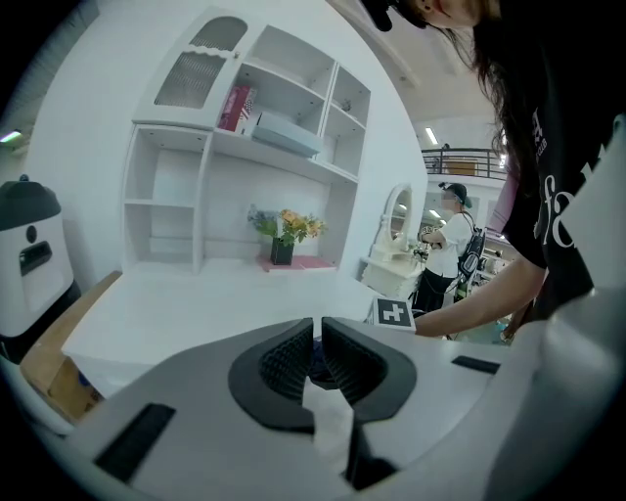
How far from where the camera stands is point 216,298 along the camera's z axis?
0.37 meters

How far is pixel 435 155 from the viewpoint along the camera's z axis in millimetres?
2956

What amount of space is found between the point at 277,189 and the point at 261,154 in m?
0.22

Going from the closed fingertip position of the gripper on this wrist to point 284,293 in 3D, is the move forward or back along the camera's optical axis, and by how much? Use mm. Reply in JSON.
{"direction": "forward", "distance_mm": 394}

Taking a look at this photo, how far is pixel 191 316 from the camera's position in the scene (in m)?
0.28

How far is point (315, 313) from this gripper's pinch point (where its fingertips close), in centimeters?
34.3

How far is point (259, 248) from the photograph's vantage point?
77.7cm

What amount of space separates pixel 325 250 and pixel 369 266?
0.56 metres

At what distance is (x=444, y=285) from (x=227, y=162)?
174.0 centimetres

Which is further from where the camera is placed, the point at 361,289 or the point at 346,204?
the point at 346,204

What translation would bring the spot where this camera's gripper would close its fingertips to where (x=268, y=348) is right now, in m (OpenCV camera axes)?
(-0.032, -0.002, -0.044)

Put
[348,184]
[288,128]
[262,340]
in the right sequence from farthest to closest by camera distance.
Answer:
[348,184] → [288,128] → [262,340]

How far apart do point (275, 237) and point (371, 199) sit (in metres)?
0.92

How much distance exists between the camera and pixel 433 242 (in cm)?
108.6

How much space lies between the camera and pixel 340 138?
0.81m

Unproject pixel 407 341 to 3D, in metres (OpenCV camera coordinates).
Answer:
(0.052, 0.051, 0.067)

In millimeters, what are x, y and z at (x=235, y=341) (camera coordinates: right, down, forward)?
(-45, 52, 70)

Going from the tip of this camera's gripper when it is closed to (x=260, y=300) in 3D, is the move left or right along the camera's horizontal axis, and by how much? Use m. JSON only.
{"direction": "left", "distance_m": 0.174}

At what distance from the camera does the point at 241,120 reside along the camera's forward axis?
0.43m

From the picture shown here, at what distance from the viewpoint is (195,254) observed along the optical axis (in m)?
0.43

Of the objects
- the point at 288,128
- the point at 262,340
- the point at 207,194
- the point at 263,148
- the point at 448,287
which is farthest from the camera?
the point at 448,287

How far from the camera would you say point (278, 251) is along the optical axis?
67.8 cm

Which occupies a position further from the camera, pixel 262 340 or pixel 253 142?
pixel 253 142

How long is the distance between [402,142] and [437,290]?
1531mm

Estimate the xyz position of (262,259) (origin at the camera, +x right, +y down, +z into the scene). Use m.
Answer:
(-0.270, 0.053, 0.738)

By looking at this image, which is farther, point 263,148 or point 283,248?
point 283,248

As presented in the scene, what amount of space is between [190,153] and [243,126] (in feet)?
0.88
